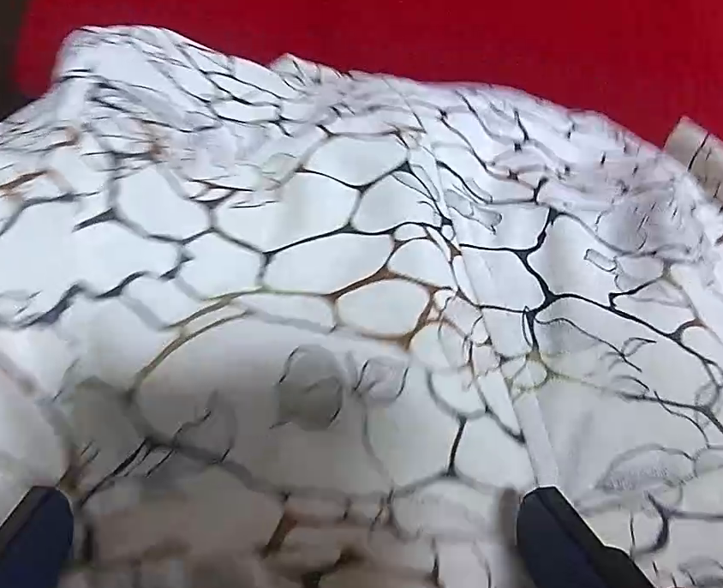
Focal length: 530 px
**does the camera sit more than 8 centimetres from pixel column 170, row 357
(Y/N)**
Y

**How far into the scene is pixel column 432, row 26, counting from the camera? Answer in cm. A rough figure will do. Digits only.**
38

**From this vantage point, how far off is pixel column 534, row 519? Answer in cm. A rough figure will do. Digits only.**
10

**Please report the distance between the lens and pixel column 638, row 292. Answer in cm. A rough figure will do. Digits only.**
17

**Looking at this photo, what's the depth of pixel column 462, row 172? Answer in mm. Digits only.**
203

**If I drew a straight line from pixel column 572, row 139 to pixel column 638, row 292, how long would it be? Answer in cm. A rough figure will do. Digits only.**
9

